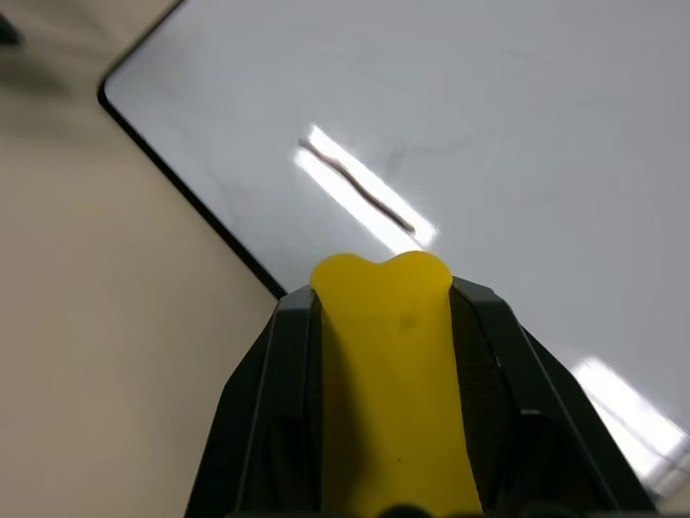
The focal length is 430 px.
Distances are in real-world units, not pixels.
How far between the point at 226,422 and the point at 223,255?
12.2 cm

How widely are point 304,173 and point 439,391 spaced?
0.118m

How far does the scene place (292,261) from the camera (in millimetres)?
170

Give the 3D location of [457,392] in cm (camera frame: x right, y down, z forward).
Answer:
(2.3, 2.6, 8.4)

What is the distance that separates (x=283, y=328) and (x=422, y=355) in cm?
3.0

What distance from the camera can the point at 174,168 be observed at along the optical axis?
19.1cm

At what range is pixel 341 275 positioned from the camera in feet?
0.306

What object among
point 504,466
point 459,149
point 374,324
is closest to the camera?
point 504,466

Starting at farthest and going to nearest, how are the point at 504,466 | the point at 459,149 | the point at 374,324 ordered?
the point at 459,149, the point at 374,324, the point at 504,466

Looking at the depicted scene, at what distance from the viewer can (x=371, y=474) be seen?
0.079 meters

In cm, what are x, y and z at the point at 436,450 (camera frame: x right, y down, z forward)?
(1.8, 3.6, 7.9)

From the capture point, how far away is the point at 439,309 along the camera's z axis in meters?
0.091

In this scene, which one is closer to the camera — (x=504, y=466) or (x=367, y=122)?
(x=504, y=466)

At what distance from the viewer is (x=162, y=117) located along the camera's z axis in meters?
0.199

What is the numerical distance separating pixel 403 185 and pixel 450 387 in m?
0.100

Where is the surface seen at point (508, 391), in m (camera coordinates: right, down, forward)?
(0.025, 0.019, 0.062)

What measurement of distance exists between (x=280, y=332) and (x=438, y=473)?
39 mm

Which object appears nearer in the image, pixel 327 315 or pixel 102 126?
pixel 327 315

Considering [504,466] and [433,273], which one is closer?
[504,466]

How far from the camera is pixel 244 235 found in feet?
0.580

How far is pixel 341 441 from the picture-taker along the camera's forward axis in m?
0.082

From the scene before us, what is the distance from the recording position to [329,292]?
92 millimetres
